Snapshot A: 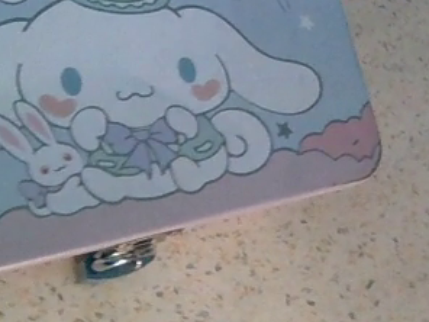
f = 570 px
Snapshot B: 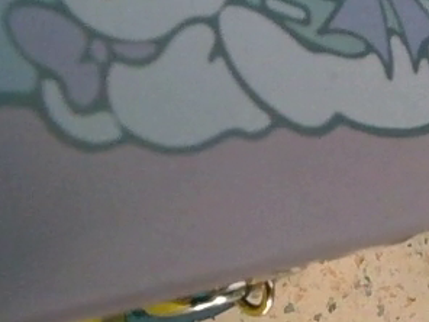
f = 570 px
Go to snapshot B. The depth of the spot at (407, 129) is 5cm.
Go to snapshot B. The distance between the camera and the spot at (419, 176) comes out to 5cm.
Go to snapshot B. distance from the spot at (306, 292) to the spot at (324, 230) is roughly 9cm
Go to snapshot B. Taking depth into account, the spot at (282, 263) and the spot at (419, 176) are 2cm apart.
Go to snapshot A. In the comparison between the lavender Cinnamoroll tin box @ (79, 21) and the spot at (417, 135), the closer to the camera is the lavender Cinnamoroll tin box @ (79, 21).
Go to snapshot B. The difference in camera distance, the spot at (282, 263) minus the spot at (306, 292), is -9cm.
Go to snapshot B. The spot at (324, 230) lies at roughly 5cm from the camera.
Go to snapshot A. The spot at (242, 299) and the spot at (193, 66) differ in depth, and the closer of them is the spot at (193, 66).
